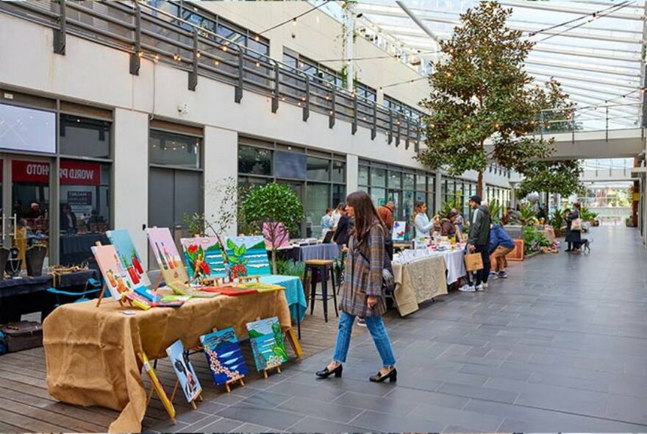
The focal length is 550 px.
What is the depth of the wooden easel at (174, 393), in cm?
404.7
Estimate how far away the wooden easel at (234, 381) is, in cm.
452.5
